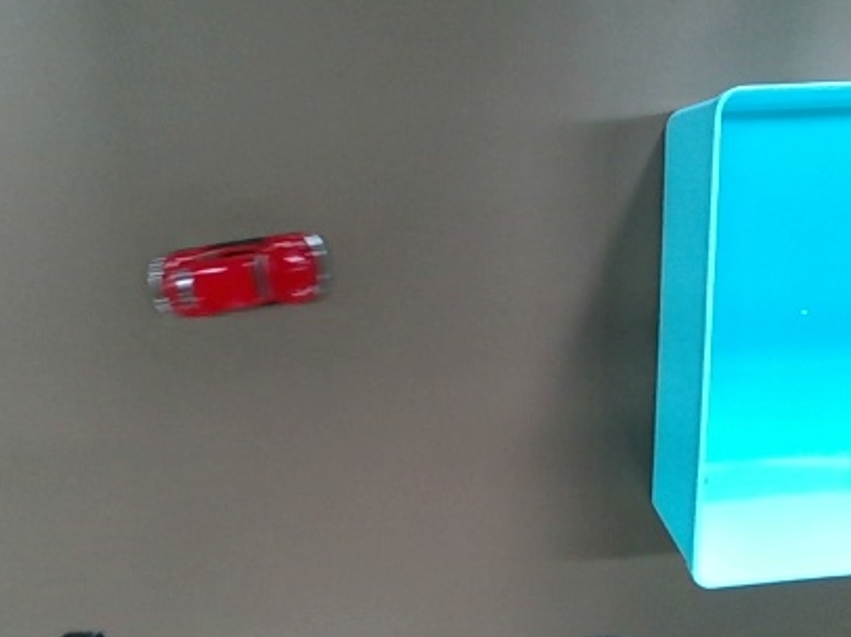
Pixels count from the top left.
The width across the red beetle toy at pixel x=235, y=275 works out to 4.5 cm.
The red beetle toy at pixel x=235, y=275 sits 53.3 cm from the camera.
